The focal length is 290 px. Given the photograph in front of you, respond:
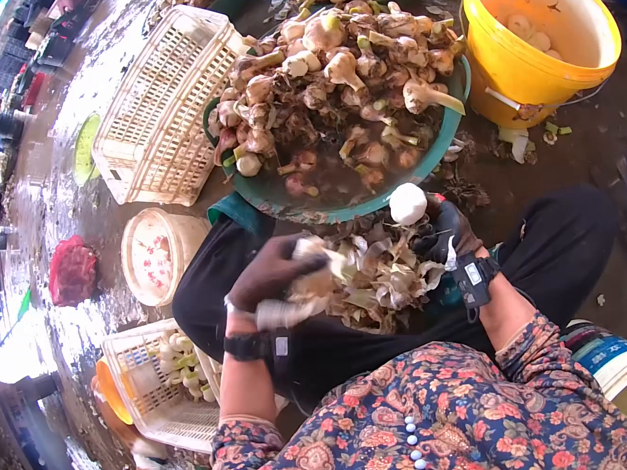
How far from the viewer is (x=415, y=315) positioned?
0.670 m

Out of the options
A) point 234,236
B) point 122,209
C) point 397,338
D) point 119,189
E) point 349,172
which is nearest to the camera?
point 397,338

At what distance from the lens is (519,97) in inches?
16.06

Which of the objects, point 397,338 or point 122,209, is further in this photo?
point 122,209

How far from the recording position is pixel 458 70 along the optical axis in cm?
47.1

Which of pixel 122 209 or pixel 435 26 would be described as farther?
pixel 122 209

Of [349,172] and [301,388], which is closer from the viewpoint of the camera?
[301,388]

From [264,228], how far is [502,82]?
1.854ft

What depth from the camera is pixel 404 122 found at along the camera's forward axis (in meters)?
0.553

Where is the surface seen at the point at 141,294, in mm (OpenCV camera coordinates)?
(-504, 161, 718)

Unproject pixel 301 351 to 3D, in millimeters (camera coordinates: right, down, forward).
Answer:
(-20, 155, 368)

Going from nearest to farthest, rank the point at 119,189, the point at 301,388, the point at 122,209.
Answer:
the point at 301,388 < the point at 119,189 < the point at 122,209

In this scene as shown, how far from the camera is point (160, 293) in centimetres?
78.6

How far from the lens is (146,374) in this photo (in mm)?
860

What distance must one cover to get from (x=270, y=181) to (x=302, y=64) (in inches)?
10.70

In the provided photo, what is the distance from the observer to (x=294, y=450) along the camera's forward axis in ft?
0.622

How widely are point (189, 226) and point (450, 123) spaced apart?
2.233ft

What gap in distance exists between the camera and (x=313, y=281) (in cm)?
38.0

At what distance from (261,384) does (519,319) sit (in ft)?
1.136

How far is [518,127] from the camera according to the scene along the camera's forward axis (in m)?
0.558

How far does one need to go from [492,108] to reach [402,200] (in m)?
0.466

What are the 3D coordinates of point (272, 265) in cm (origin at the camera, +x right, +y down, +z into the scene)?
(-5.2, 3.7, 35.6)

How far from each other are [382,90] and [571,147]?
530 millimetres
